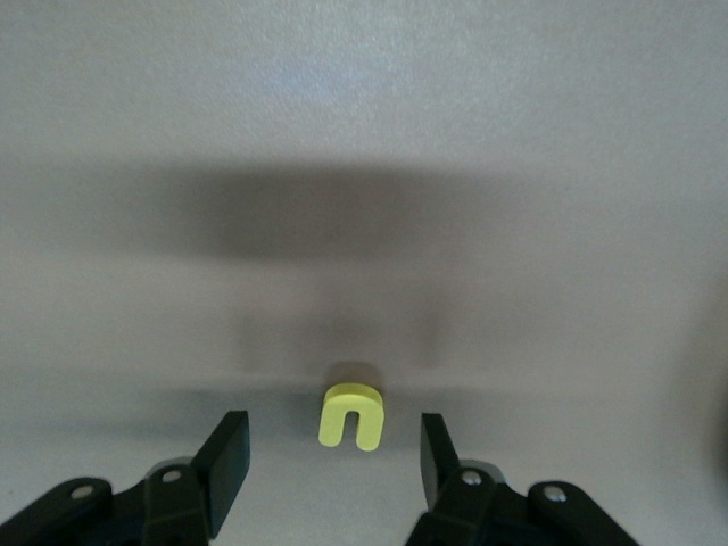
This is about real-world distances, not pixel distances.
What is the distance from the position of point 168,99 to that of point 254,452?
133 millimetres

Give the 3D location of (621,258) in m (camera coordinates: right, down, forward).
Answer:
(0.090, -0.006, 0.155)

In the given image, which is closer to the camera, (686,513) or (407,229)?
(407,229)

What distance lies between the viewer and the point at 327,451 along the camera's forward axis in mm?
176

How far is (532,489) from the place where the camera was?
0.107m

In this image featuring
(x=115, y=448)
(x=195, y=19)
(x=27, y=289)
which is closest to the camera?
(x=195, y=19)

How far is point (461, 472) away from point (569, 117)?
11.3 cm

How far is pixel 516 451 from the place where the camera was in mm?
178

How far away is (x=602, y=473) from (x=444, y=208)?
0.435ft

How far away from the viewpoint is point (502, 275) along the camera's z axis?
15.5 centimetres

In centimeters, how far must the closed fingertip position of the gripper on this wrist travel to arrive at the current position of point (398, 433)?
2.6

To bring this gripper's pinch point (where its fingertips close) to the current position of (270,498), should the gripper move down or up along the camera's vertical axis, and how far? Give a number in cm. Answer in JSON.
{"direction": "down", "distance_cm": 3.4}

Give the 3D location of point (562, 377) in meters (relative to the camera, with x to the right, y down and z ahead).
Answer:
(0.075, 0.039, 0.168)

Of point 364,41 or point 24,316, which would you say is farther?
point 24,316

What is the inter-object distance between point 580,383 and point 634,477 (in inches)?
2.12

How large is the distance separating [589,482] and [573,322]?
76 millimetres

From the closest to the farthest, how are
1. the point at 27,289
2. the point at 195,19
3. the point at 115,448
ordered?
the point at 195,19
the point at 27,289
the point at 115,448

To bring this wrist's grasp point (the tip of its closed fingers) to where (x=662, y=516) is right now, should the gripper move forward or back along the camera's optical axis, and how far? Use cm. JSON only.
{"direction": "forward", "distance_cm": 2.6}

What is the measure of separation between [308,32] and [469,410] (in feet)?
0.472

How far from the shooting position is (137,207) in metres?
0.145

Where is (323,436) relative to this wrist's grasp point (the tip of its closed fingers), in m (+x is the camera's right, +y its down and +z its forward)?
(-0.005, 0.001, 0.002)

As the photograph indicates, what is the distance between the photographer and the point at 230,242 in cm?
15.0

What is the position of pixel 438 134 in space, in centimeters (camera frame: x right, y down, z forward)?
(2.3, -4.5, 14.1)

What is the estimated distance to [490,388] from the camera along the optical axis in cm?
16.9

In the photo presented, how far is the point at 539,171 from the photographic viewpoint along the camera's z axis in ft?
0.476

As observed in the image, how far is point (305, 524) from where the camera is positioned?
187 mm

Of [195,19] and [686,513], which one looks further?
[686,513]
